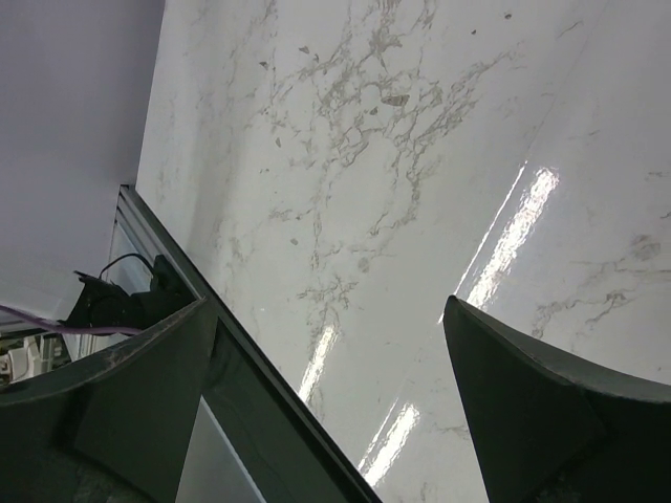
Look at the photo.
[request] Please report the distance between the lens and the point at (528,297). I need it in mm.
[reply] ~255 mm
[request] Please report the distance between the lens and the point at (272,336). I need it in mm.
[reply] ~449 mm
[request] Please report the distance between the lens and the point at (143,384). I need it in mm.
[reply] ~94 mm
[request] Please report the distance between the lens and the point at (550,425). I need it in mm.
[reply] ~78 mm
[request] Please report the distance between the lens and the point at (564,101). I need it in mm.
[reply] ~235 mm
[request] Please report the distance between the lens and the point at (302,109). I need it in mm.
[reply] ~394 mm
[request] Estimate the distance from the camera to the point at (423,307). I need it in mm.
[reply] ~310 mm
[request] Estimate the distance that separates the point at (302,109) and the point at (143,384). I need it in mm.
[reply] ~344 mm
